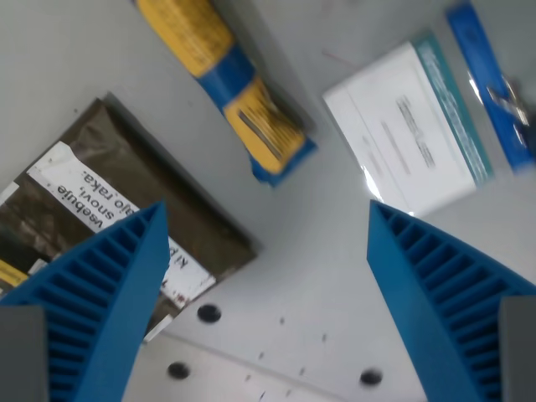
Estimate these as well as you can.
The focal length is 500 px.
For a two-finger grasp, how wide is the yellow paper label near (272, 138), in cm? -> Approx. 2.9 cm
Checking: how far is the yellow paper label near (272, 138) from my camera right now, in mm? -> Approx. 292 mm
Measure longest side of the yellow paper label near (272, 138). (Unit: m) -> Approx. 0.049 m
